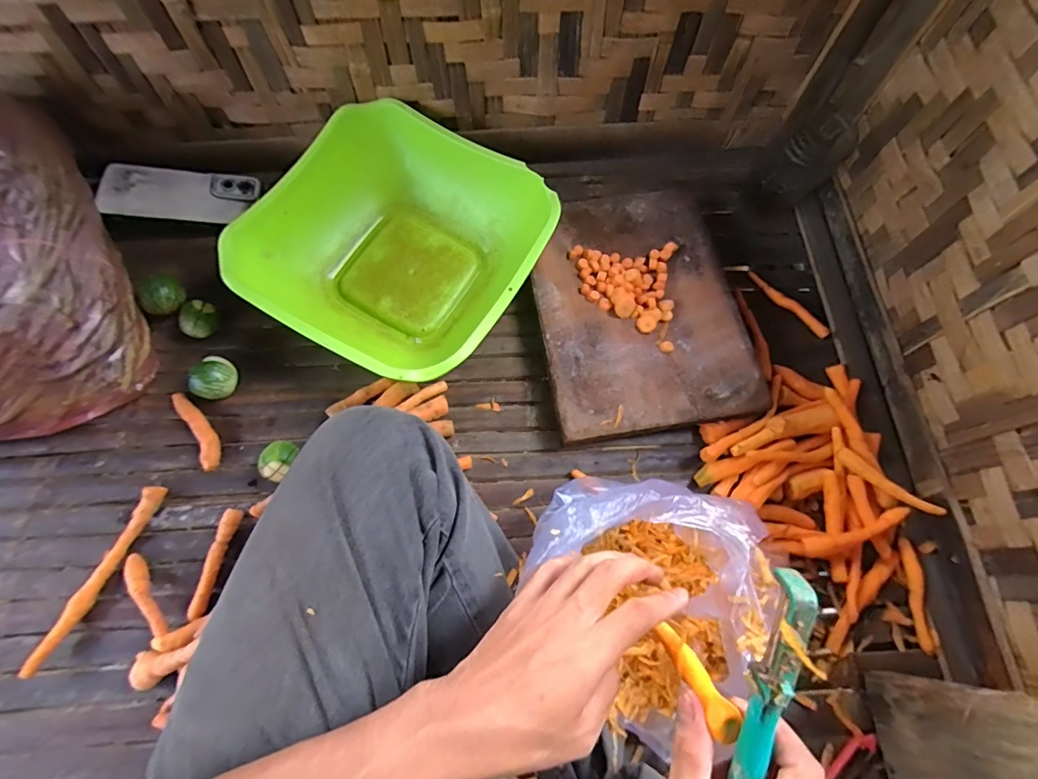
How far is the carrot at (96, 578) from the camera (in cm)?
44.8
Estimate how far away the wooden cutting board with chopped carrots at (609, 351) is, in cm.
55.2
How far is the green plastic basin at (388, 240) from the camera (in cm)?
54.1
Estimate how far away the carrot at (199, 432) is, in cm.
49.7
